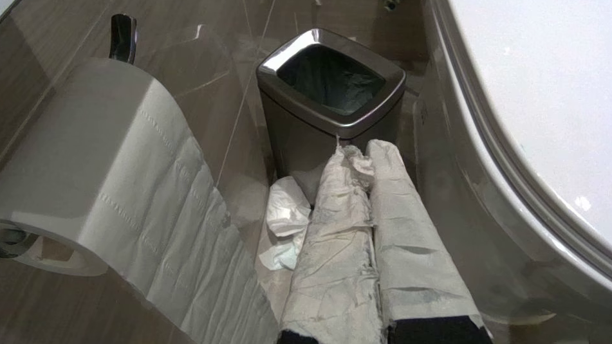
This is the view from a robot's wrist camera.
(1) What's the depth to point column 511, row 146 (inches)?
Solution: Around 15.6 in.
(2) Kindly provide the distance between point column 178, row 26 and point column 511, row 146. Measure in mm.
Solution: Around 362 mm.
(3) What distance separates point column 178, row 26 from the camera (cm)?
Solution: Around 45.3 cm.
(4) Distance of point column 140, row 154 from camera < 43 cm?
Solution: Yes.
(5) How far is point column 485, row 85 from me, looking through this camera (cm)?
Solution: Around 43.9 cm.
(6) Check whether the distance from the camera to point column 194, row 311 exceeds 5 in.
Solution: Yes.
